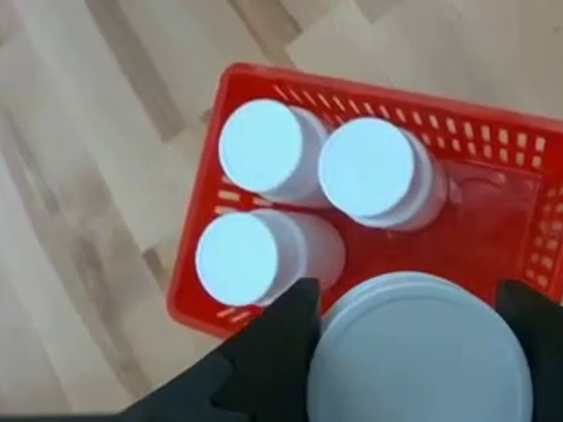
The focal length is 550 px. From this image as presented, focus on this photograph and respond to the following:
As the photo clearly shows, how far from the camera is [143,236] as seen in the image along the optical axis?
0.320 meters

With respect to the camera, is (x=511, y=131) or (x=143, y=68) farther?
(x=143, y=68)

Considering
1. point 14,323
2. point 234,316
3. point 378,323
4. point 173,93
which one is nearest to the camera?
point 378,323

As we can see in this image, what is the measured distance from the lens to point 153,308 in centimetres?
31.5

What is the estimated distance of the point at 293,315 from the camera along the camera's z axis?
0.287 ft

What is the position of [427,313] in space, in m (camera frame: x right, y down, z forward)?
(0.023, 0.016, 0.083)

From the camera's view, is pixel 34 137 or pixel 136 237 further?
pixel 34 137

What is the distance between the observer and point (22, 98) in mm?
365

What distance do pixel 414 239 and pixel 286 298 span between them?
168 mm

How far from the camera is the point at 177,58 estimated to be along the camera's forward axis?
12.53 inches

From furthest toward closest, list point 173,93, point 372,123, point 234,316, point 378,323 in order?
point 173,93, point 234,316, point 372,123, point 378,323

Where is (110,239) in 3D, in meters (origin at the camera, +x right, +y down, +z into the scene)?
(-0.097, 0.016, 0.330)

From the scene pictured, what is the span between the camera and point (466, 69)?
249mm

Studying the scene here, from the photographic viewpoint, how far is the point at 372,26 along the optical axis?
0.887ft

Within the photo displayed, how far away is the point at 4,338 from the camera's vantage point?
359 millimetres

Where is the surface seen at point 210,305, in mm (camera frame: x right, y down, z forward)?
(-29, 40, 236)

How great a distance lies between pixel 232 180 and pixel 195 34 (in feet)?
0.459

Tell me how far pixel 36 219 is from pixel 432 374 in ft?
1.057

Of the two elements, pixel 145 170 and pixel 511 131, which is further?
pixel 145 170

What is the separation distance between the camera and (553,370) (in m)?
0.075

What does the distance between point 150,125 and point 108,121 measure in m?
0.030

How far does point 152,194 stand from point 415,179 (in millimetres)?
178

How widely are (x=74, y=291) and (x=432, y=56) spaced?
243mm
